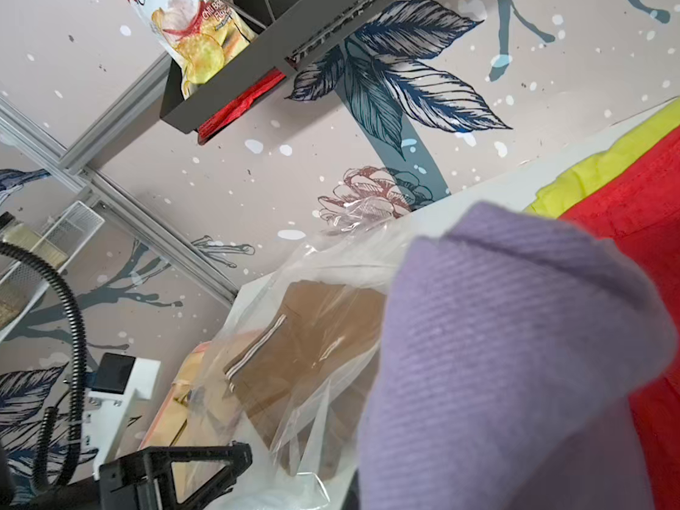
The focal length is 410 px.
### The spot at pixel [446, 172] closer than 64 inches to the lens?
yes

### Please verify whether the lens is less than 40 inches from the spot at pixel [651, 35].
yes

### Is the spot at pixel [637, 248] out past 7.8 inches from the camera?
yes

### Calculate the distance from the spot at pixel [446, 172] to the spot at pixel [637, 248]. Tell me briefly.
Approximately 18.6 inches.

### Work out how much farther the spot at pixel [447, 24] lies from the camera than the spot at pixel [419, 477] does. Answer in a sentence.
The gap is 20.2 inches.

